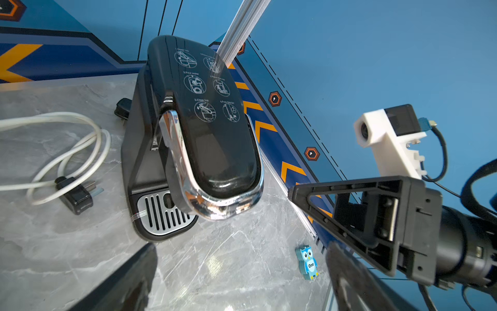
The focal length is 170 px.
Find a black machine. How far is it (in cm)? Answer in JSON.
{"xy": [194, 172], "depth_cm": 14.5}
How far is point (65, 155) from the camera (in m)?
0.28
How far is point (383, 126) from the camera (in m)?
0.18
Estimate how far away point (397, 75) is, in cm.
36.8
